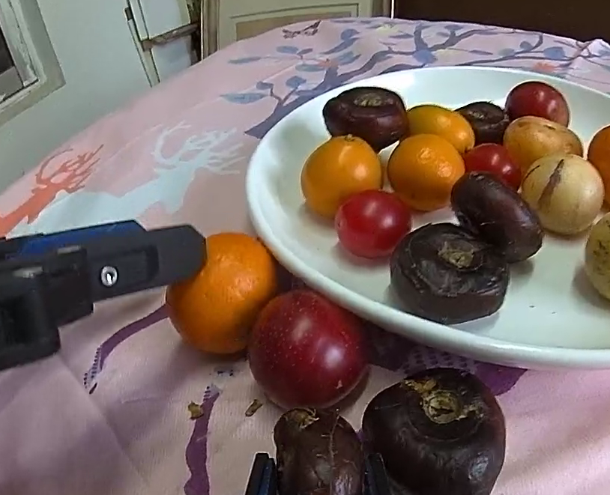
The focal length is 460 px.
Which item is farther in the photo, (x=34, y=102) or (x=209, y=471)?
(x=34, y=102)

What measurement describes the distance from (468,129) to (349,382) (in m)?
0.152

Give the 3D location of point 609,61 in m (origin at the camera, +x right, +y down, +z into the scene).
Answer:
(0.345, -0.242, 0.427)

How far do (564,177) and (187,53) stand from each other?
1554 mm

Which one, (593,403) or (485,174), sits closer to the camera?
(593,403)

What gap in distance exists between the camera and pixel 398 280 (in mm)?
158

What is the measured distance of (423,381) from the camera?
13.4 cm

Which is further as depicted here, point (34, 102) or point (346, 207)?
point (34, 102)

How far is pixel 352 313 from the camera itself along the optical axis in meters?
0.147

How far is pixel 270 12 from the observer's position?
1.276 metres

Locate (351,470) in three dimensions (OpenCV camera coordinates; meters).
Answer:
(0.011, 0.052, 0.100)

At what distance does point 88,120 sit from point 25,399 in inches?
50.47

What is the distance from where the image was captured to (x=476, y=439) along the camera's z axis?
11.2 centimetres

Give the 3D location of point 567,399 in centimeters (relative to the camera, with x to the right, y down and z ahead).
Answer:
(9.1, 4.8, 13.5)

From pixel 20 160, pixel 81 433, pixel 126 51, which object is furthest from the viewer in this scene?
pixel 126 51

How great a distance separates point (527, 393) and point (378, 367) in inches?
2.15

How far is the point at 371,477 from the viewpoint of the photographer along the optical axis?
100 mm

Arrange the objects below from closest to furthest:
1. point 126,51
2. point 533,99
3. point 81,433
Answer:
point 81,433
point 533,99
point 126,51

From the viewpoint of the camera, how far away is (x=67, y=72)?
3.783ft

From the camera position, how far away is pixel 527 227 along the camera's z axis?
0.154 m

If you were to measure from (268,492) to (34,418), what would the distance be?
0.425 ft

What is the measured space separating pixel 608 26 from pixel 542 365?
45.35 inches

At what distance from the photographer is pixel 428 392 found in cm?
12.9
